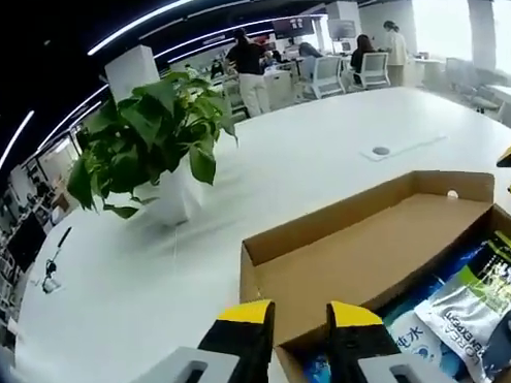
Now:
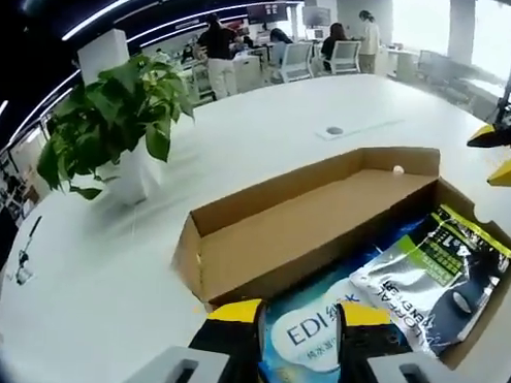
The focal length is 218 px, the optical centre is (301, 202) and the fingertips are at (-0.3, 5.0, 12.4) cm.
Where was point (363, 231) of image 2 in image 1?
[430, 265]
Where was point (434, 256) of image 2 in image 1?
[491, 285]
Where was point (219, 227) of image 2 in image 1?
[274, 256]
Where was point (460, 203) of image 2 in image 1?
out of view
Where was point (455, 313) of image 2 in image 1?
[509, 340]
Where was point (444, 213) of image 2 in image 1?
[499, 240]
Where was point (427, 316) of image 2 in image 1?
[485, 345]
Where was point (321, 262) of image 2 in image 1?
[389, 296]
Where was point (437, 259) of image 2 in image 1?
[493, 288]
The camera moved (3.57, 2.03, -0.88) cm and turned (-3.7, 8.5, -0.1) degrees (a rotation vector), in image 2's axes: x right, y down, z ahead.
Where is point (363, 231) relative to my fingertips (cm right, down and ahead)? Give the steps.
Same point in image 1: (430, 265)
Lens distortion: too large to triangulate
Depth ≈ 20.5 cm
Right of the camera ≈ 6.1 cm
Down from the camera ≈ 2.8 cm
From the fingertips = (right, down, depth) − fingertips = (6.1, 2.8, 20.5) − (-0.3, 5.0, 12.4) = (6.4, -2.2, 8.1) cm
Would closing now pinch that exact spot? no
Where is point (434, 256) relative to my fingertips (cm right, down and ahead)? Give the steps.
Same point in image 1: (491, 285)
Lens distortion: too large to triangulate
Depth ≈ 19.1 cm
Right of the camera ≈ 13.8 cm
Down from the camera ≈ 5.6 cm
From the fingertips = (right, down, depth) − fingertips = (13.8, 5.6, 19.1) − (-0.3, 5.0, 12.4) = (14.1, 0.6, 6.7) cm
Would closing now pinch that exact spot? no
